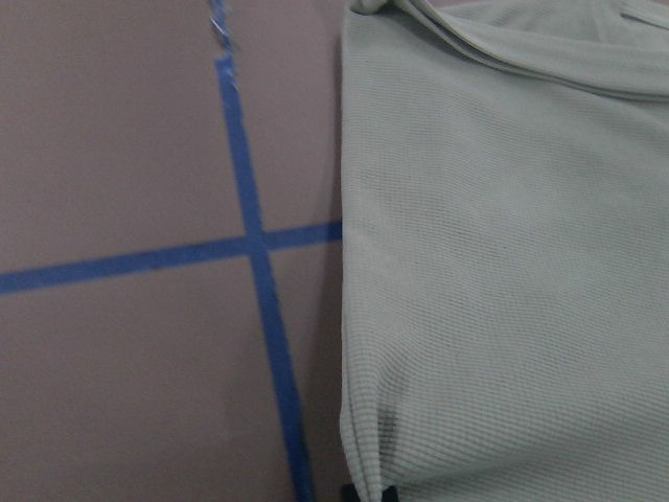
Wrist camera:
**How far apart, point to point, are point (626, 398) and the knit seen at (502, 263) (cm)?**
7.8

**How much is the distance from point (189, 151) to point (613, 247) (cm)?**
22.3

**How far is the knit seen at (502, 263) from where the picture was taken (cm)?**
23.7

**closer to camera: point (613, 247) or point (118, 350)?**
point (118, 350)

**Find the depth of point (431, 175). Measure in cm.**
24.9

